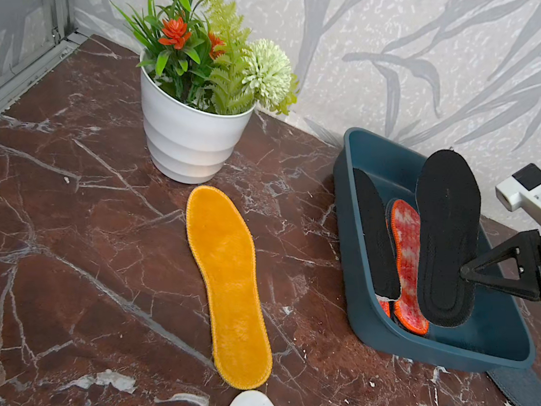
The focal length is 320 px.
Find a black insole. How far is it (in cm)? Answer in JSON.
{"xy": [447, 185], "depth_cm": 41.4}
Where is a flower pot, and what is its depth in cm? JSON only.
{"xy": [191, 138], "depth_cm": 34.1}
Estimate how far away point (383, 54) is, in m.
0.533
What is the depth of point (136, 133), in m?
0.427
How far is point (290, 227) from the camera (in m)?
0.446
